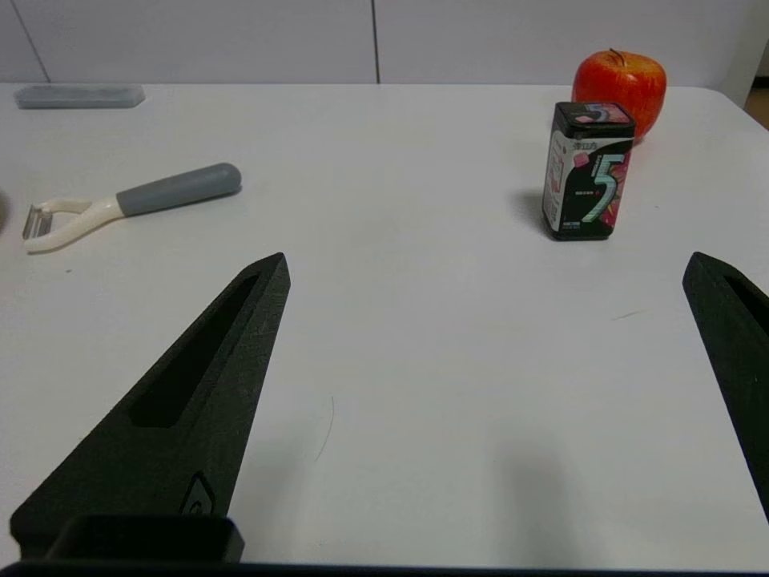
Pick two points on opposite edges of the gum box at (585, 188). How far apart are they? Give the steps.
Real size ≈ 8.9 cm
Edge pixels: (578, 240), (597, 101)
Size in the image = √((597 − 578)² + (240 − 101)²) = 140 px
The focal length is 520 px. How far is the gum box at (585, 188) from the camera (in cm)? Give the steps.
Distance = focal length × real size / size in the image = 520 × 8.9 / 140 = 33.1 cm
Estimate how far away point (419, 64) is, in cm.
62.6
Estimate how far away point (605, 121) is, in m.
0.304
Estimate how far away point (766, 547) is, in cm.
19.5
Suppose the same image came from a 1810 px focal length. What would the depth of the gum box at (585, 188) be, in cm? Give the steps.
Distance = focal length × real size / size in the image = 1810 × 8.9 / 140 = 115.1 cm
